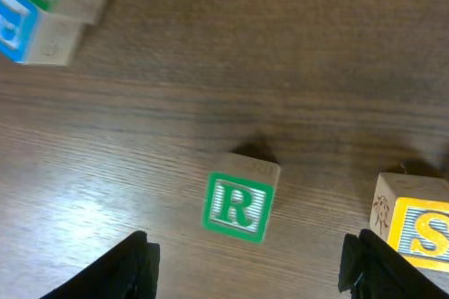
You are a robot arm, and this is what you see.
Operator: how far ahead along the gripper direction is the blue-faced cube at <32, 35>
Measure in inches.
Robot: 2.8 in
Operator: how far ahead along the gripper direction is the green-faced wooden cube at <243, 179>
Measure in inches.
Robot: 1.5 in
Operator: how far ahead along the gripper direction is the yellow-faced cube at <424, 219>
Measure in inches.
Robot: 0.8 in
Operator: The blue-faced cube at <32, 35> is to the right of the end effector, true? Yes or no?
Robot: no
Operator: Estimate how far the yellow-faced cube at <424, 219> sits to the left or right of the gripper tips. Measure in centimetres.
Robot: 7.6 cm to the right
